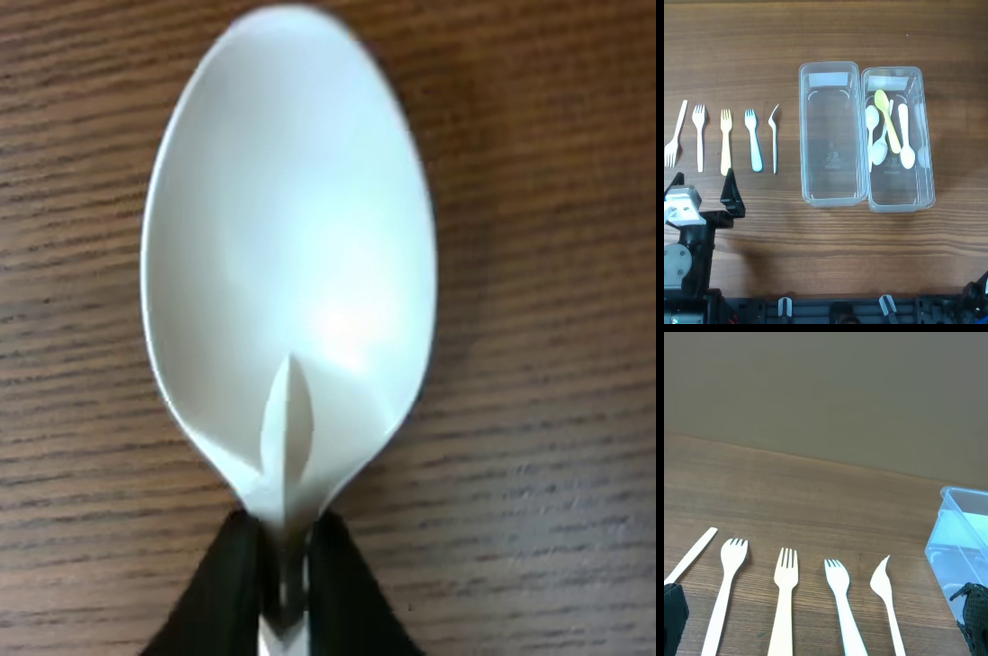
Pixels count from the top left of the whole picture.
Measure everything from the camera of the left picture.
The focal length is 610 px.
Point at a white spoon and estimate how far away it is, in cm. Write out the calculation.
Position in the image: (289, 263)
Opposite edges: (141, 278), (435, 278)
Size in the image = 435 - 141 = 294 px
True size ≈ 4.0 cm
Depth = focal length * true size / size in the image = 610 * 4.0 / 294 = 8.3 cm
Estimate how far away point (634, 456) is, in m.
0.093
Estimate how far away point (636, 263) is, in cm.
8.6
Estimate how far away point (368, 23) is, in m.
0.080
